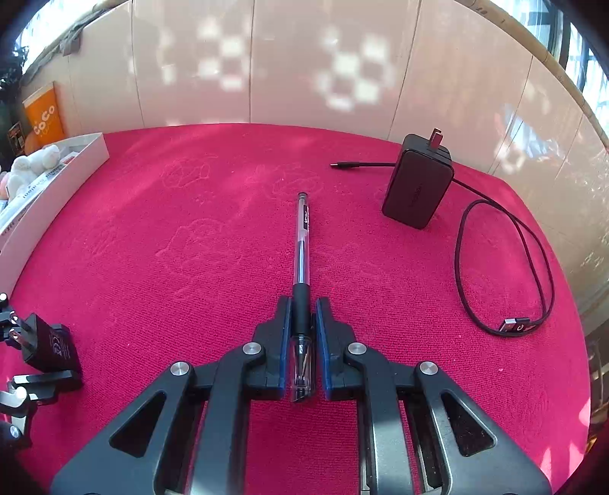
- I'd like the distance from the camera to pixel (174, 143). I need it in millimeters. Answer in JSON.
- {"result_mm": 253}
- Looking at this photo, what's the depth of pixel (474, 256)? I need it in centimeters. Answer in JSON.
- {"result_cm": 17}
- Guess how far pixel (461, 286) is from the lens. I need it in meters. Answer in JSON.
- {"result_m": 0.14}
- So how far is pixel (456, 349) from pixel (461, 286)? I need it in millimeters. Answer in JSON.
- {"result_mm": 46}
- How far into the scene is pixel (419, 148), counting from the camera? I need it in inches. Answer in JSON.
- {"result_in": 6}
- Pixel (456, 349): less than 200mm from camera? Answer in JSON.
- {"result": true}
